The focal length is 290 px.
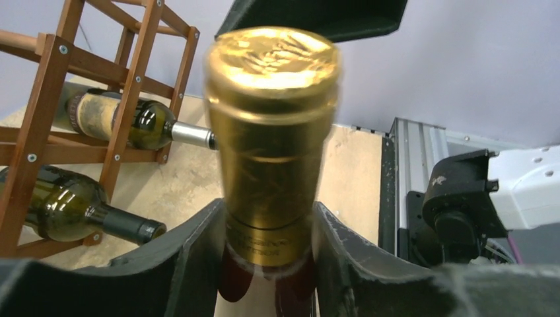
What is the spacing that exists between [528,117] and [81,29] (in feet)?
3.149

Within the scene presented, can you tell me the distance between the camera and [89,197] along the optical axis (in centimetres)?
30.3

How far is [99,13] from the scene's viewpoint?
62.0cm

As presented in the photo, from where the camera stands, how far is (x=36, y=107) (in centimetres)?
25.4

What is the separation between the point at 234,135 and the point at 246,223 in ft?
0.143

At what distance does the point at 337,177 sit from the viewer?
47.3 cm

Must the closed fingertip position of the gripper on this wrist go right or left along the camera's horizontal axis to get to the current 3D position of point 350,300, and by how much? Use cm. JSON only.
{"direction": "right", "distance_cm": 2.3}

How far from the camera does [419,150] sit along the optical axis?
52.7cm

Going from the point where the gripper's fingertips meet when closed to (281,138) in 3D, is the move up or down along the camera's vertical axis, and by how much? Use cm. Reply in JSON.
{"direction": "up", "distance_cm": 3.1}

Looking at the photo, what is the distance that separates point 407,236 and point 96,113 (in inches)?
18.29

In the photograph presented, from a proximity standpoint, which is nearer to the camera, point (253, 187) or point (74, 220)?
point (253, 187)

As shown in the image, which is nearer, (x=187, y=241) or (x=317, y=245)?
(x=187, y=241)

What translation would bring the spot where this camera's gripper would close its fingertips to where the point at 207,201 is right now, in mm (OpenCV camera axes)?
(-107, 38, 275)

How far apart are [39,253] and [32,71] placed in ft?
1.557

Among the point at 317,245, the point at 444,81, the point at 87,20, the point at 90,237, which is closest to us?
the point at 317,245

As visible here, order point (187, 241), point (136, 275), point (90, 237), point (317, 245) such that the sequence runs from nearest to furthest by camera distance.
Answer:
1. point (136, 275)
2. point (187, 241)
3. point (317, 245)
4. point (90, 237)

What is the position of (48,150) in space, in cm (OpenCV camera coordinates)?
(-23.2, -0.9, 27.8)

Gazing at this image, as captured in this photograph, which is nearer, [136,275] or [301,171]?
[136,275]

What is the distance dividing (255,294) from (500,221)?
25.2 cm

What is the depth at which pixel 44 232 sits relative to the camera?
0.939 ft

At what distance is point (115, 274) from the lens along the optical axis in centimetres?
5.3

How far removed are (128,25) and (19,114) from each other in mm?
317

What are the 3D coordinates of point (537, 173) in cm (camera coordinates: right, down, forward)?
(21.4, 1.2, 23.8)

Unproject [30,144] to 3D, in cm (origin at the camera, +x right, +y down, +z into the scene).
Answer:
(-22.9, -1.3, 25.5)

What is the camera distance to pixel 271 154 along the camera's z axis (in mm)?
93

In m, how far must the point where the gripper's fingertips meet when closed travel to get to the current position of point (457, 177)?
0.233

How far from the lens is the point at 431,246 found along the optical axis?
0.345 meters
